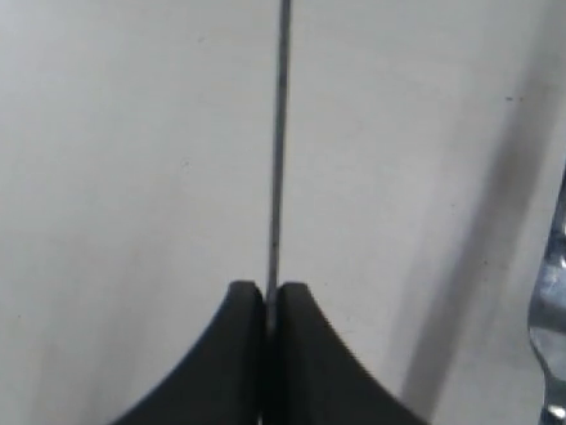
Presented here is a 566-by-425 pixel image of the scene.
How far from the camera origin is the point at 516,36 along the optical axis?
0.159 metres

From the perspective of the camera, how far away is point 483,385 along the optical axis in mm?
161

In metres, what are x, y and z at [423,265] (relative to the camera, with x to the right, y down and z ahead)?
(0.037, 0.014, 0.171)

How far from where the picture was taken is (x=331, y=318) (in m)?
0.186

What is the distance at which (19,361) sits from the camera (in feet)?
0.896

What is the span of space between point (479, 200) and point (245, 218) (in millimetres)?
75

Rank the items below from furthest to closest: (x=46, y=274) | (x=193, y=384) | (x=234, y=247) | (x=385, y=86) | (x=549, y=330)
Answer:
(x=46, y=274)
(x=234, y=247)
(x=385, y=86)
(x=549, y=330)
(x=193, y=384)

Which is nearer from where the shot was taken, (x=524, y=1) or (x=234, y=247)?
(x=524, y=1)

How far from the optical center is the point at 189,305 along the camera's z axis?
0.715 ft

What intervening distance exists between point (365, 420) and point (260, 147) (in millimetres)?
137

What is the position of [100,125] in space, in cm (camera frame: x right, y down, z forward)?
(-7.3, -3.5, 25.0)

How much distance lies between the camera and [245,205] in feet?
0.675

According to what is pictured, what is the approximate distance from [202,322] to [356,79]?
95 millimetres

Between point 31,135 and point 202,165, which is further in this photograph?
point 31,135

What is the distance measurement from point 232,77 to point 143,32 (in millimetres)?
51

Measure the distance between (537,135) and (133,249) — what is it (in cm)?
14.5

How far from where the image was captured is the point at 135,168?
0.237 metres

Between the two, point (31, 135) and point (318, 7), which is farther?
point (31, 135)

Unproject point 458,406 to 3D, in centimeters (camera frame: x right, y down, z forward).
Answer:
(4.3, 4.8, 16.4)

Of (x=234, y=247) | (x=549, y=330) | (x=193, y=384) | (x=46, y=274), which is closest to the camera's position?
(x=193, y=384)

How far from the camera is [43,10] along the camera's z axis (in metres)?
0.278

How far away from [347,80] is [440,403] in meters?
0.091

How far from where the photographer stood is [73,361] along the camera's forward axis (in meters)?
0.253
